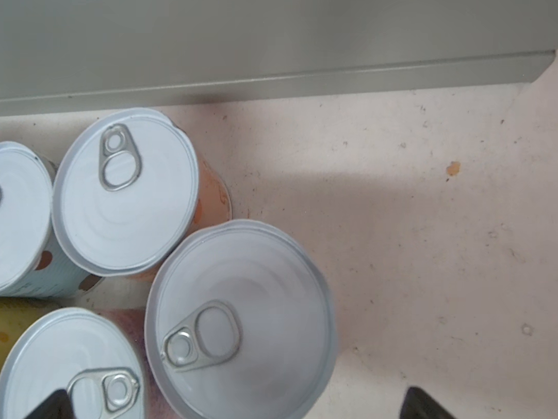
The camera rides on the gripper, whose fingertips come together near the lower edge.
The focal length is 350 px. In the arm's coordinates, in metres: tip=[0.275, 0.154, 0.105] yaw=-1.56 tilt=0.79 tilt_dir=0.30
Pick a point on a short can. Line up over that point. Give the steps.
Short can: at (241, 330)
Where the gripper would land: (253, 384)
Offset right in the picture ≈ -0.004 m
Offset up in the picture ≈ 0.018 m
Picture right, in the arm's axes = (cos(yaw), sin(yaw)) = (cos(-1.56), sin(-1.56)) = (0.011, -1.000)
Picture up, in the arm's axes = (-sin(yaw), cos(yaw)) = (1.000, 0.011)
Move = offset right * picture right + offset up * picture up = -0.004 * (0.011, -1.000) + 0.018 * (1.000, 0.011) = (0.018, 0.004) m
Goal = tip + move = (0.275, 0.154) + (0.018, 0.004) = (0.293, 0.158) m
Distance to move = sqrt(0.018^2 + 0.004^2) = 0.018 m
Lined up to begin with (within 0.02 m)? 0.018 < 0.02, so yes
